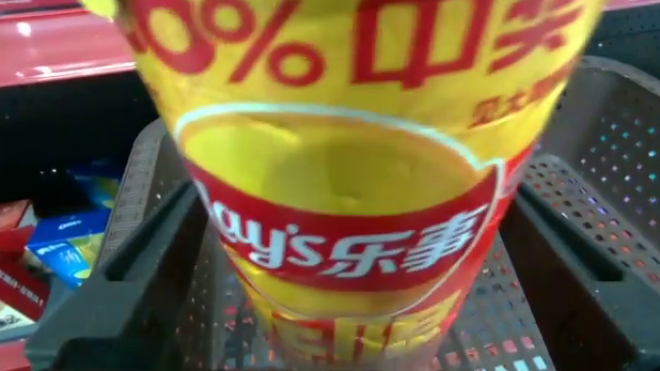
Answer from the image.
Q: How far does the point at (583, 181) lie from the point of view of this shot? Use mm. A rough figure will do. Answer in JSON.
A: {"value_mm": 287}
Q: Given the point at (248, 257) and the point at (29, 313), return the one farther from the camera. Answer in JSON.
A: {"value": "point at (29, 313)"}
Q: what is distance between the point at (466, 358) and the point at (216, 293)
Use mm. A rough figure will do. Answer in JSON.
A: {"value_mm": 163}
